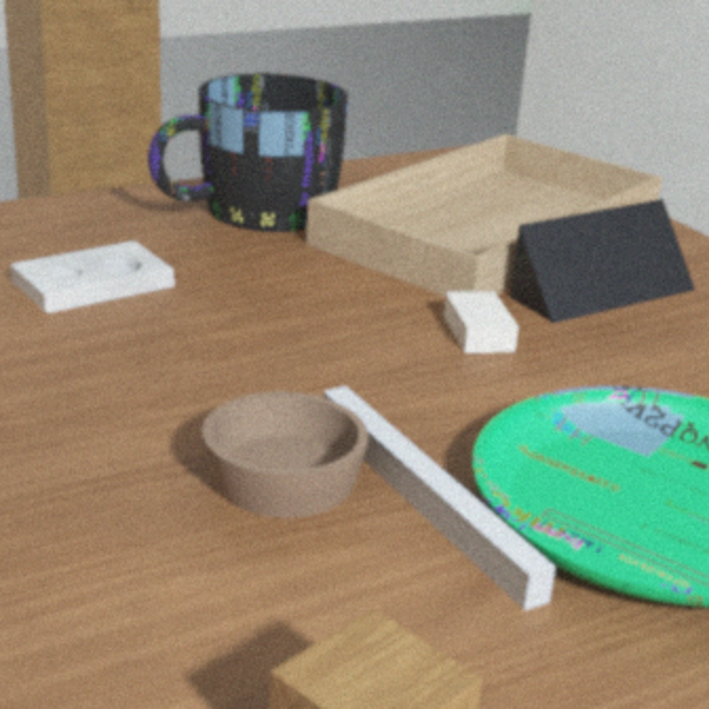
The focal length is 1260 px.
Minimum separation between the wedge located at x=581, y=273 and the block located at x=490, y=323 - 0.026 m
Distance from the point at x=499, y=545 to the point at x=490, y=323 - 0.210 m
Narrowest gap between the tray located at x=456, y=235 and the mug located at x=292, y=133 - 0.012 m
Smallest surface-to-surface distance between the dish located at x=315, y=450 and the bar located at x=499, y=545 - 0.005 m
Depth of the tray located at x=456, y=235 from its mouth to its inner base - 0.027 m
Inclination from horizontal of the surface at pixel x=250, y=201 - 82 degrees
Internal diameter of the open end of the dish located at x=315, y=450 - 0.063 m
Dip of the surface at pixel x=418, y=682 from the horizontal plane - 0 degrees
